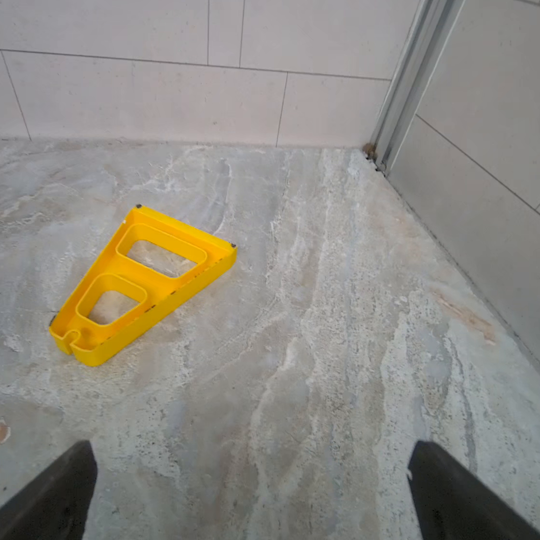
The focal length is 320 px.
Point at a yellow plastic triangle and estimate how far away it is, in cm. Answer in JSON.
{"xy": [143, 283], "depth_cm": 23.4}
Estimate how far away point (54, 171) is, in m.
0.34
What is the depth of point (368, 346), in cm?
23.3
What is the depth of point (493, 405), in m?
0.22
